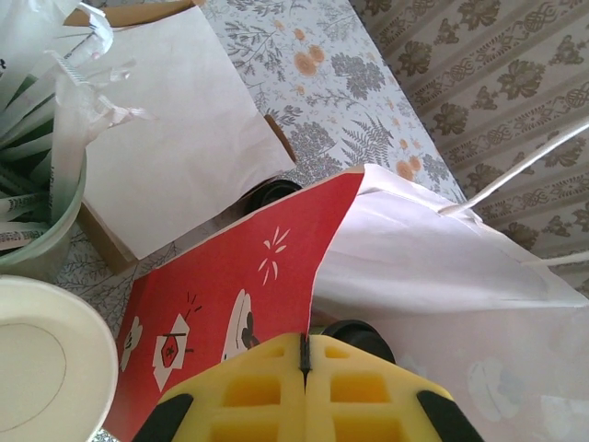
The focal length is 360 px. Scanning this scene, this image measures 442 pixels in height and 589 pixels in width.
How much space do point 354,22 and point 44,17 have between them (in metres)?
0.622

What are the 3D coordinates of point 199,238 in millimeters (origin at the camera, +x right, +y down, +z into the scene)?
(-100, 17, 366)

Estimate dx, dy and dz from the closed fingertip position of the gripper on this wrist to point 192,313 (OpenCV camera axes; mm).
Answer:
(-53, 10, 80)

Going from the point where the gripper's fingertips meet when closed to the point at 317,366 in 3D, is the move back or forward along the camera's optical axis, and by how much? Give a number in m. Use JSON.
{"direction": "back", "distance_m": 0.021}

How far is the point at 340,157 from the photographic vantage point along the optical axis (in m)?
0.526

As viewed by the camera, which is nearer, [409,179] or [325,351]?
[325,351]

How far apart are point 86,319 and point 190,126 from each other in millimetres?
228

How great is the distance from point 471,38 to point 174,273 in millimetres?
668

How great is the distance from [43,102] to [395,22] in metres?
0.702

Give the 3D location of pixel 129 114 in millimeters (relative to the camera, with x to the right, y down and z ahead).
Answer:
(-67, -42, 141)

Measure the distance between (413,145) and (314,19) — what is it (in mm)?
275

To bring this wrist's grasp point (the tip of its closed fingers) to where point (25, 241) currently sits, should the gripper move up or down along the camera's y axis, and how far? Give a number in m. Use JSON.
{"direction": "up", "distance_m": 0.025}

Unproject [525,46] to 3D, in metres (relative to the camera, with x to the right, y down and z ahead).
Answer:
(0.376, -0.289, 0.586)

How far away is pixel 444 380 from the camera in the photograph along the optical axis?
24.0 centimetres

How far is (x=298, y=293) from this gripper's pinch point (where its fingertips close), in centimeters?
2.0

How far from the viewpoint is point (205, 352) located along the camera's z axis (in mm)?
149

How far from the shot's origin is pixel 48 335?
0.233 meters

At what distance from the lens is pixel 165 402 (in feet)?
0.202

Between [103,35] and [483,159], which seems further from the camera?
[483,159]

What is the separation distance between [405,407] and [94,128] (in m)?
0.146

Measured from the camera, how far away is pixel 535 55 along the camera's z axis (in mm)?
583

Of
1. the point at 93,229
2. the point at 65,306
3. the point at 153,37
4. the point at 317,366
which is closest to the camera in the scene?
the point at 317,366

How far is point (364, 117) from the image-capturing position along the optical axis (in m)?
0.590

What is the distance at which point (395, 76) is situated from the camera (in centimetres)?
75.3

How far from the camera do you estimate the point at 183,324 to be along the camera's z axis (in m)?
0.179

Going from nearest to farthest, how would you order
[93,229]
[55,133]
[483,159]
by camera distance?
[55,133], [93,229], [483,159]

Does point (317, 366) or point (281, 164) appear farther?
point (281, 164)
